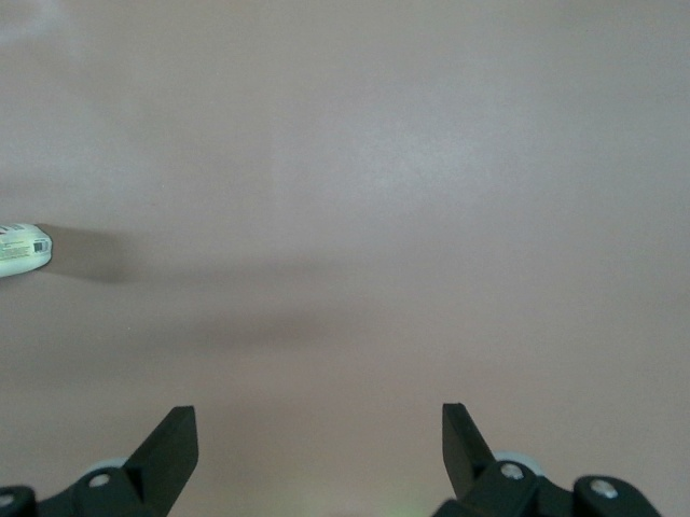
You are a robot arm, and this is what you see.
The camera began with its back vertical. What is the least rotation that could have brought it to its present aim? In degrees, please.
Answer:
82 deg.
